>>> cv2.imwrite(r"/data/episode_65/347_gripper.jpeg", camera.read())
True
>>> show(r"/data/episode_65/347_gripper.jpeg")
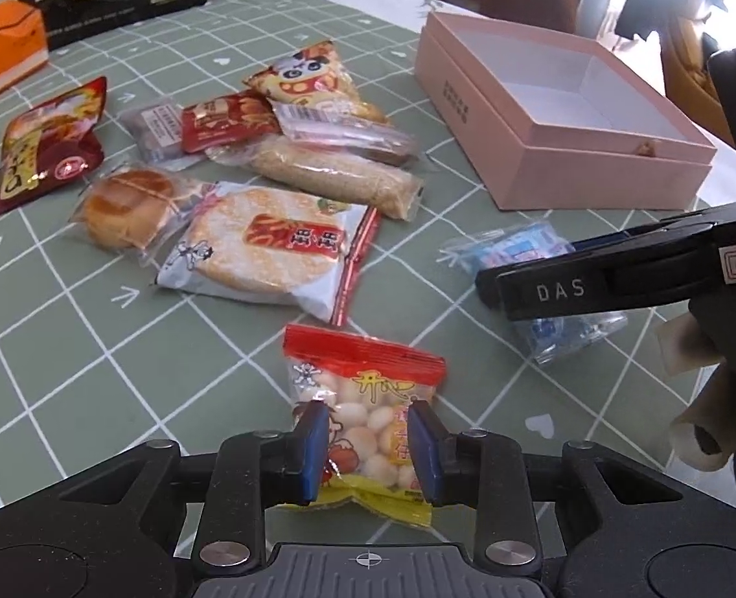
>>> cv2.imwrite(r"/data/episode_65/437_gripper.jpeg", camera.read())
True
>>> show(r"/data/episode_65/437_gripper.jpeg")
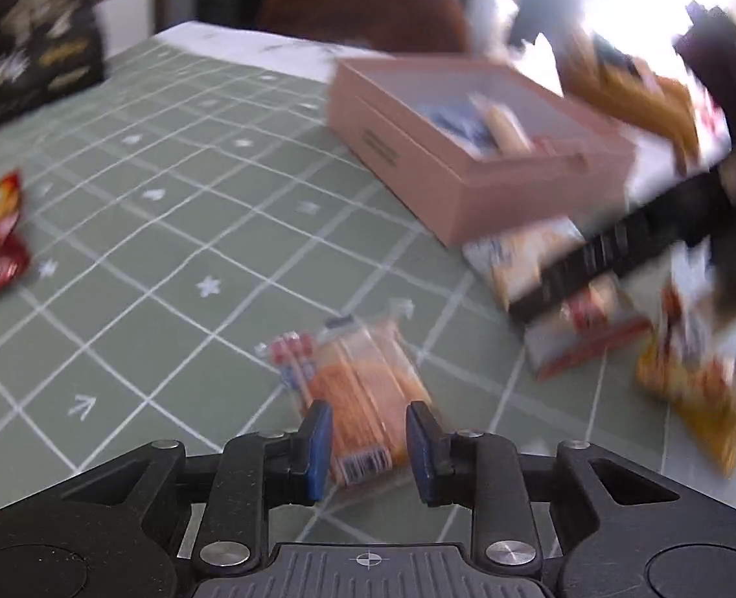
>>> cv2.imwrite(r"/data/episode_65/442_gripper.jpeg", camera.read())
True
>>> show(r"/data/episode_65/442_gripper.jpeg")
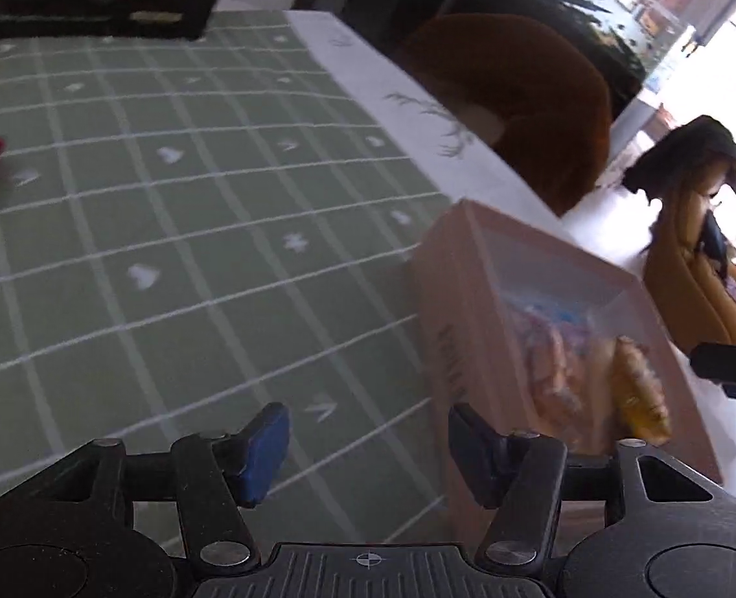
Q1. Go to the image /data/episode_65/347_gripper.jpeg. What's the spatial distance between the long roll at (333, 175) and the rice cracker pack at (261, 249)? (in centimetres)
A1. Looks like 7.4 cm.

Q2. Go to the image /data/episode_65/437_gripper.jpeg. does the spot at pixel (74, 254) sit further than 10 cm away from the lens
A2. yes

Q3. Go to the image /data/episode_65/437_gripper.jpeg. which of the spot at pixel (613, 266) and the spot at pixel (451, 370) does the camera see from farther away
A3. The spot at pixel (451, 370), it's more distant.

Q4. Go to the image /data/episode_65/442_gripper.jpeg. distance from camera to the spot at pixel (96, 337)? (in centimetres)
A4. I'd estimate 19.8 cm.

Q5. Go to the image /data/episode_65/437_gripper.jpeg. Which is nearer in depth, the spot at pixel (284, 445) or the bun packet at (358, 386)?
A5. The spot at pixel (284, 445) is the nearer one.

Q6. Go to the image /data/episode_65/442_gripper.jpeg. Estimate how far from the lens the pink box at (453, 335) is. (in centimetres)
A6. Depth: 27.1 cm.

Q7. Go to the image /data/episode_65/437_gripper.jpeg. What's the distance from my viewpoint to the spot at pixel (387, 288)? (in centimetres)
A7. It's 28.3 cm away.

